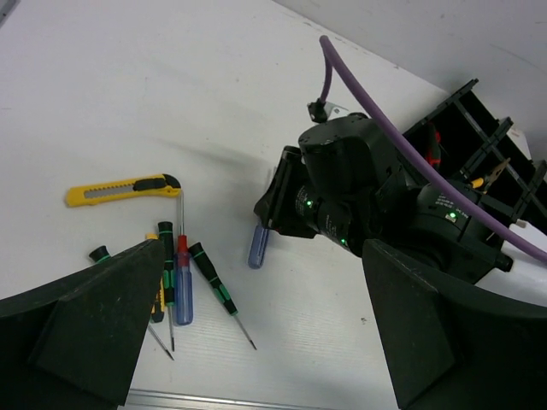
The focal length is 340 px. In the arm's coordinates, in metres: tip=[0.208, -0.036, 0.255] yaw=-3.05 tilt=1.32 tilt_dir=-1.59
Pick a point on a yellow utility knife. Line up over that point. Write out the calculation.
Yellow utility knife: pixel (124, 188)
Spot straight below the gripper: (181, 311)
Error right in the picture ~ -0.082 m
Error up in the picture ~ 0.137 m
Picture right, in the arm's axes = (cos(yaw), sin(yaw)) = (cos(-3.05), sin(-3.05)) = (-0.996, -0.091)
Picture up, in the arm's axes = (-sin(yaw), cos(yaw)) = (0.091, -0.996)
Move = error right * picture right + error up * picture up = -0.082 * (-0.996, -0.091) + 0.137 * (0.091, -0.996) = (0.094, -0.129) m
Target = tip + move = (0.208, -0.036) + (0.094, -0.129) = (0.302, -0.165) m
Distance to move = sqrt(0.094**2 + (-0.129)**2) = 0.160 m
Lined up to begin with (within 0.02 m)? 0.160 >= 0.02, so no
